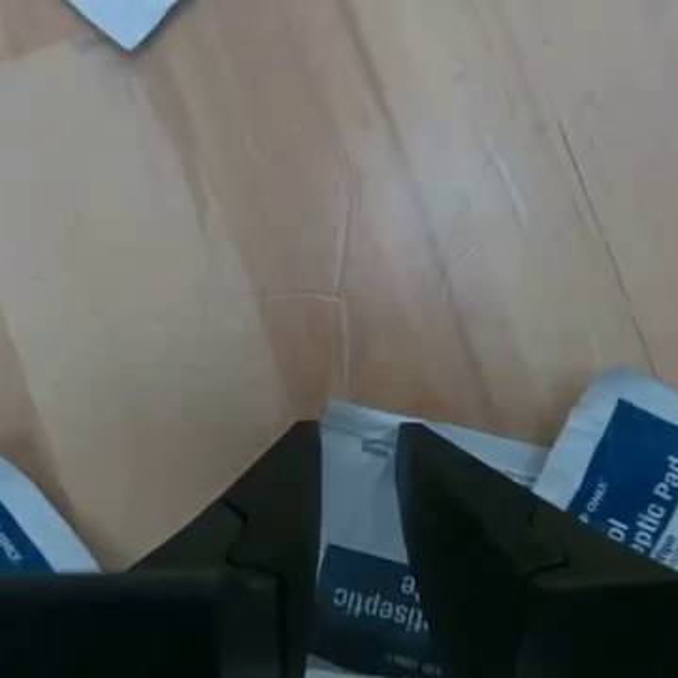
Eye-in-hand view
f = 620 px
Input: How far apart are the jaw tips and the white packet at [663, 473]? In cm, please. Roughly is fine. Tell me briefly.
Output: 5 centimetres in a straight line.
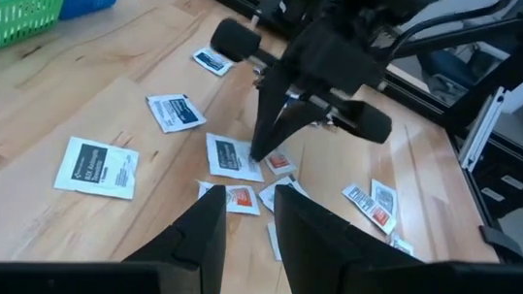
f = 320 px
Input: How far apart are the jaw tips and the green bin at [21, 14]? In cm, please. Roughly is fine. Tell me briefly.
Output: 30 centimetres in a straight line.
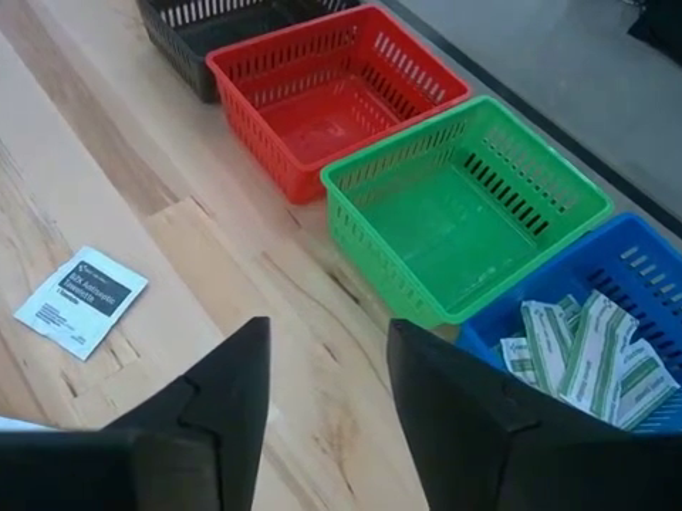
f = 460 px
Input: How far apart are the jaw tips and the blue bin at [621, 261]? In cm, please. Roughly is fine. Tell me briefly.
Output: 27 centimetres in a straight line.
